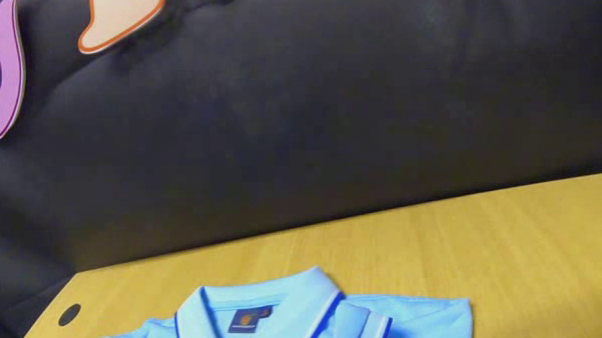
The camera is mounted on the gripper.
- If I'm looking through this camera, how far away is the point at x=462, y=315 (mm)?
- The camera is 181 mm from the point at x=462, y=315.
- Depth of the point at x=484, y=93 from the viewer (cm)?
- Roughly 30.0 cm.
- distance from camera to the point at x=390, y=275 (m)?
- That's 0.261 m.
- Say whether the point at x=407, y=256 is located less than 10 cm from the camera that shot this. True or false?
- false
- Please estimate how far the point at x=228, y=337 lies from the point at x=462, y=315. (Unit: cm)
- Somewhere around 19.4 cm.
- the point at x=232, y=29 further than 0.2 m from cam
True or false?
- true
